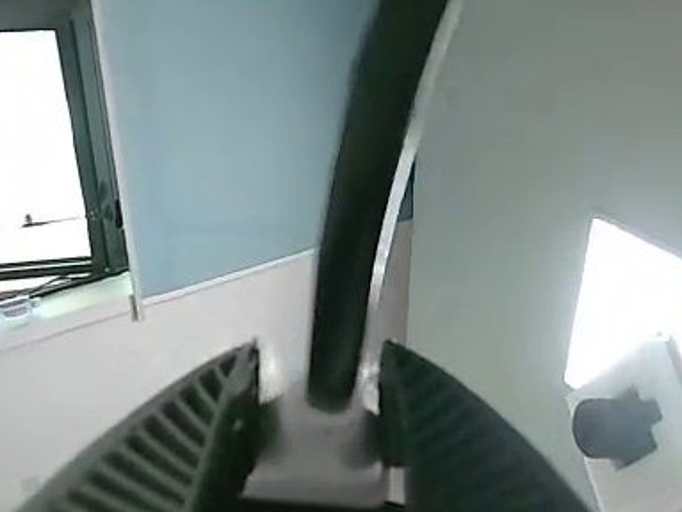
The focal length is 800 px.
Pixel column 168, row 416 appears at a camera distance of 10.6 centimetres.
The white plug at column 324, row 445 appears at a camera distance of 11.5 centimetres.
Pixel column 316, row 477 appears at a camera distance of 11.5 centimetres.
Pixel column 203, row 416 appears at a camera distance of 10.8 centimetres.
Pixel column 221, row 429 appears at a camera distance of 10.6 centimetres.
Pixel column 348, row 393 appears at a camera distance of 11.5 centimetres.
